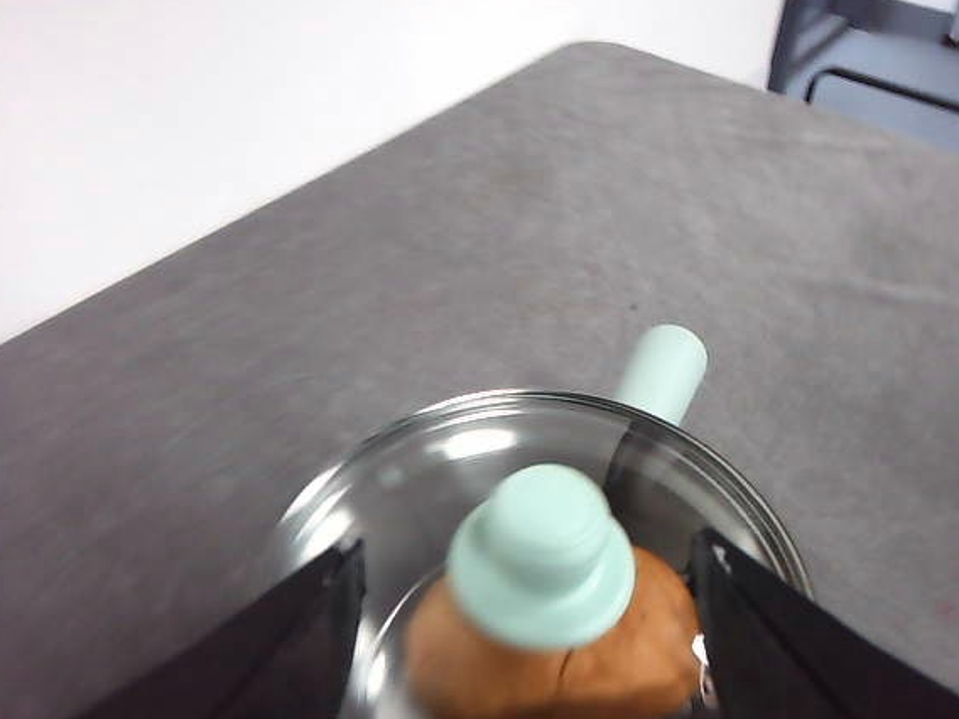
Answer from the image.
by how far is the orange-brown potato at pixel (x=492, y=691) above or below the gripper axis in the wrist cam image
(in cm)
down: 8.4
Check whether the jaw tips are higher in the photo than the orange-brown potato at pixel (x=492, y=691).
yes
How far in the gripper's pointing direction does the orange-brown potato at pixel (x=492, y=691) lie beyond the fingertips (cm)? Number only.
6.1
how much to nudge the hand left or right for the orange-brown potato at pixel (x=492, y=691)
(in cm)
left: 1.1
